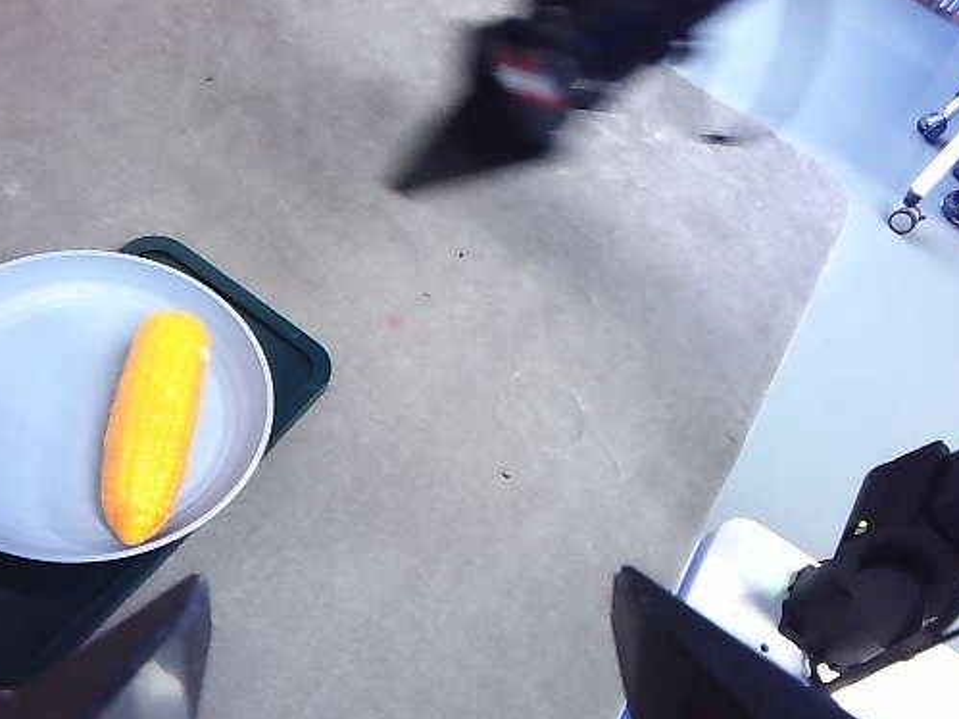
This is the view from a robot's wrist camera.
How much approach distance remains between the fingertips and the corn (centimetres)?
33.8 cm

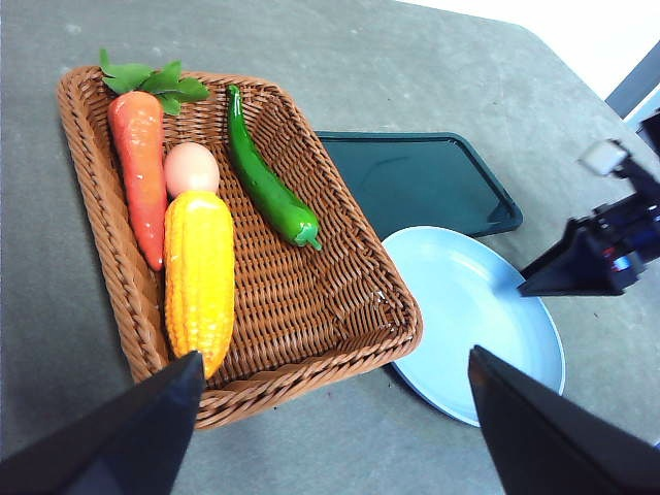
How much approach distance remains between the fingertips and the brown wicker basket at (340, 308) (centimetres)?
23.1 cm

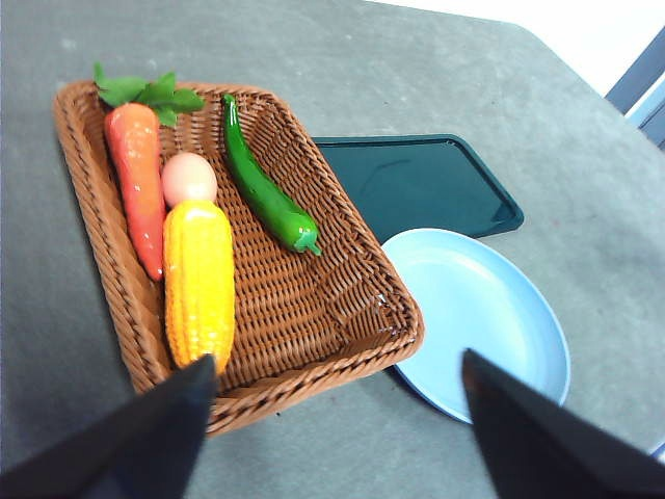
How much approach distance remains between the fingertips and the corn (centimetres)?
17.4 cm

